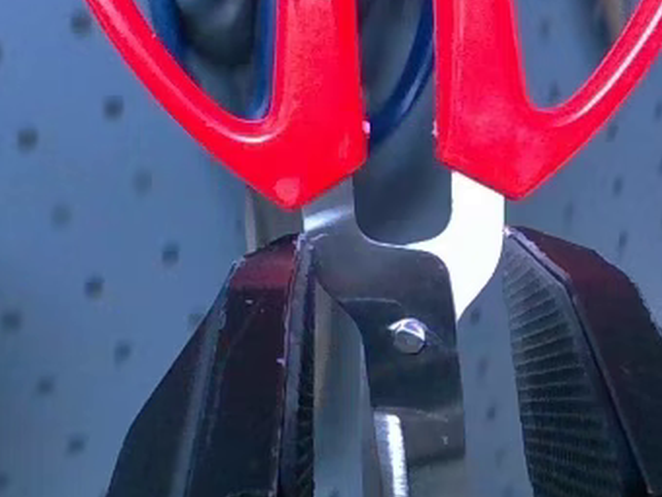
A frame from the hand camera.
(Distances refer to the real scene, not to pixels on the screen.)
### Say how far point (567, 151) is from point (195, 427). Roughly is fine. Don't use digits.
Six centimetres

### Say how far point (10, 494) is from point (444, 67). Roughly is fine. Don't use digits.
Twenty-one centimetres

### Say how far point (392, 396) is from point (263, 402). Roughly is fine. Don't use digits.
Three centimetres

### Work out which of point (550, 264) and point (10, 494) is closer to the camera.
Point (550, 264)

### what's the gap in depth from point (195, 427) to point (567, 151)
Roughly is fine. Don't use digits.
Three centimetres

